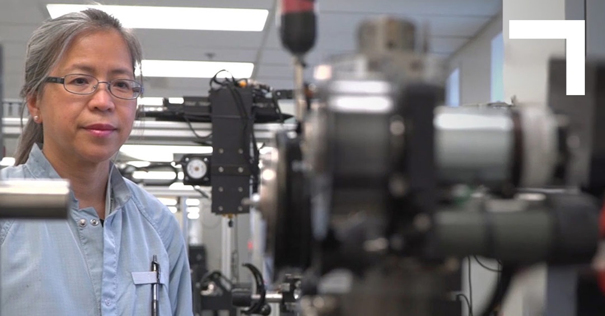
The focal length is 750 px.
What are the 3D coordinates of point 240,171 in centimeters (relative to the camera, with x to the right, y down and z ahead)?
(-20, 4, 239)

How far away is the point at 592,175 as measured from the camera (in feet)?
1.74

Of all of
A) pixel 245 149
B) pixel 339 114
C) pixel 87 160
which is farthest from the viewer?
pixel 245 149

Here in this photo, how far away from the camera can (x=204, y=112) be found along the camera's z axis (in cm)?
242

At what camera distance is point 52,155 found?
1.27 m

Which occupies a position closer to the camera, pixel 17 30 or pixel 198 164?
pixel 198 164

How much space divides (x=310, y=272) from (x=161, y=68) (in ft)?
16.3

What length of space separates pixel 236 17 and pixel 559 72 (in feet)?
12.6

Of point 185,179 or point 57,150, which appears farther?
point 185,179

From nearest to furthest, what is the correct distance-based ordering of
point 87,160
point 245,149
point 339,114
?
point 339,114 → point 87,160 → point 245,149

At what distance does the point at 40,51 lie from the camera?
129 cm

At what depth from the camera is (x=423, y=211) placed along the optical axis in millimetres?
488

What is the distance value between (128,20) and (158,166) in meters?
1.60

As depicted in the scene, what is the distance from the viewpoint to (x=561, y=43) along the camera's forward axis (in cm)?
167

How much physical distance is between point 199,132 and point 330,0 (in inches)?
70.3

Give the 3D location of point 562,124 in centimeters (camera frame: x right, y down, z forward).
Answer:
(18, -2, 52)

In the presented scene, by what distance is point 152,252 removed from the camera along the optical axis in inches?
52.9

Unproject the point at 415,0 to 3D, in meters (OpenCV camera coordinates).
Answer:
(0.59, -0.83, 3.90)

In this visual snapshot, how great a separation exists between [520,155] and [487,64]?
167 inches

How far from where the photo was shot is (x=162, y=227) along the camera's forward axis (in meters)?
1.40

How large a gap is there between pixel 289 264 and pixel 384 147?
0.13 m

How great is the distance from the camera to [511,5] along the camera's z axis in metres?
2.27
